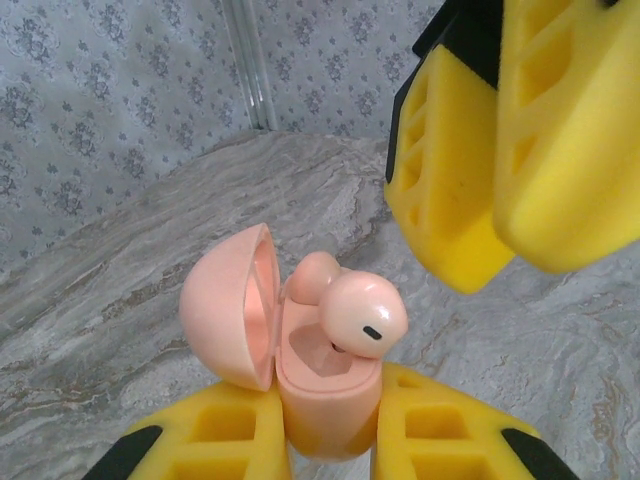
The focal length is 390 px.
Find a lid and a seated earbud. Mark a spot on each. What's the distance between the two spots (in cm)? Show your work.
Lid: pixel (230, 319), depth ≈ 6.5 cm
Seated earbud: pixel (363, 314), depth ≈ 6.7 cm
Gap across the image ≈ 2.2 cm
Depth gap = 6.7 − 6.5 = 0.2 cm
Distance = √(gap across the image² + depth gap²) = √(2.2² + 0.2²) = 2.2 cm
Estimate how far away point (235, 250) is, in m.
0.082
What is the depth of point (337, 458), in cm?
7.5
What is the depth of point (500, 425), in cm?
6.2
